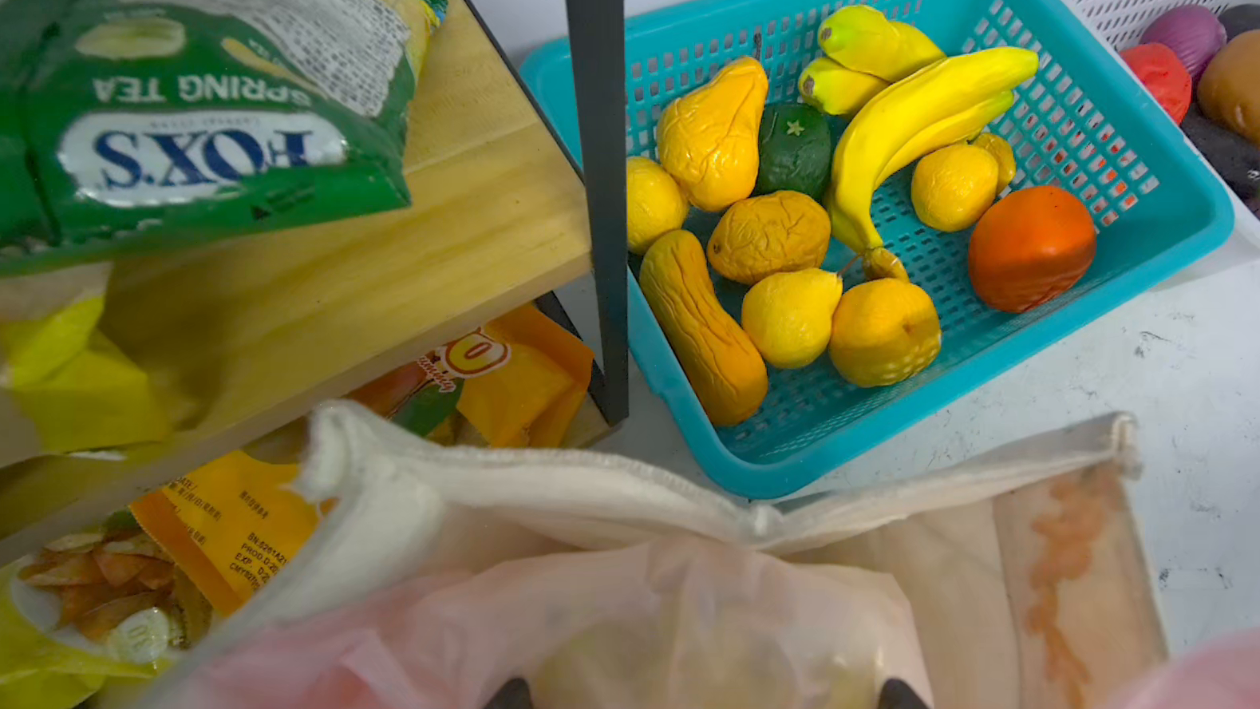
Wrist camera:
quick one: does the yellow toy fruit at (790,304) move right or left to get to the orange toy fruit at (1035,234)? right
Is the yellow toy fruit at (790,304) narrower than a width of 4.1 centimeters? no
